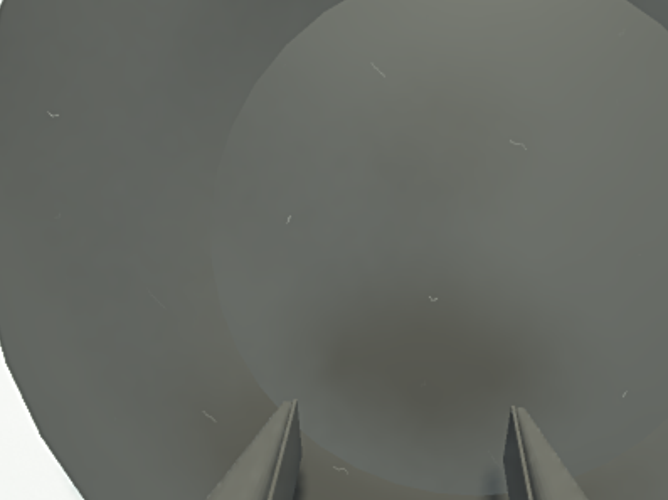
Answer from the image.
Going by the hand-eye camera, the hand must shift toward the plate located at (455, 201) up.
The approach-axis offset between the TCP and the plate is 0.031 meters.
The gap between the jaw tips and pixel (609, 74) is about 0.084 meters.
